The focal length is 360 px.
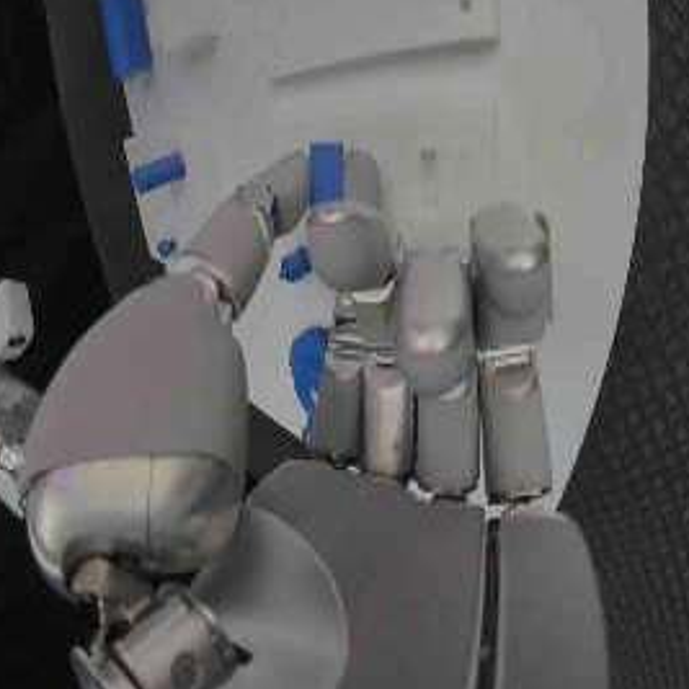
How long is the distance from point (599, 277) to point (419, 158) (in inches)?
3.09

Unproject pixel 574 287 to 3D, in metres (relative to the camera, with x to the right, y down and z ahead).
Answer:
(0.089, -0.014, 0.120)

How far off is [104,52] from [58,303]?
0.52 m

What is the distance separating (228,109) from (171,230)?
12.5cm

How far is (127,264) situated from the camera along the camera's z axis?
436 millimetres

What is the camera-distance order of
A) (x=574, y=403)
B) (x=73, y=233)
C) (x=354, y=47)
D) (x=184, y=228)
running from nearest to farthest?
(x=354, y=47) → (x=574, y=403) → (x=184, y=228) → (x=73, y=233)

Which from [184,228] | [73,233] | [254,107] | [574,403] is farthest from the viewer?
[73,233]

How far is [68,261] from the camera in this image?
58.8 centimetres

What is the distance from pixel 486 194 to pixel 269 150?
0.382ft

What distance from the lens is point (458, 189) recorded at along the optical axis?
0.12m

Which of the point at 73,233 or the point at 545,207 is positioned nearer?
the point at 545,207

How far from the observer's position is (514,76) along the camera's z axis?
0.10 m

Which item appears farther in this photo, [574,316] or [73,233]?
[73,233]

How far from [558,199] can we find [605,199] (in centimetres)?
1.7

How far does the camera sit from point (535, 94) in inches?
3.84

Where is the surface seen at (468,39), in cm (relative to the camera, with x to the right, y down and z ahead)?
(4.5, -7.9, 9.5)

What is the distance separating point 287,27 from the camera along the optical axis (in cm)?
13.0

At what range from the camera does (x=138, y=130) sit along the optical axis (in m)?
0.27

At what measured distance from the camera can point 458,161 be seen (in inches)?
4.68

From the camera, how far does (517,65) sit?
9.6 cm

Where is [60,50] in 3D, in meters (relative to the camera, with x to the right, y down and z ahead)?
(-0.441, -0.352, 0.341)

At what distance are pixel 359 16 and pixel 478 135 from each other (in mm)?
59

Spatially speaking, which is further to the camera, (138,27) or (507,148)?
(138,27)
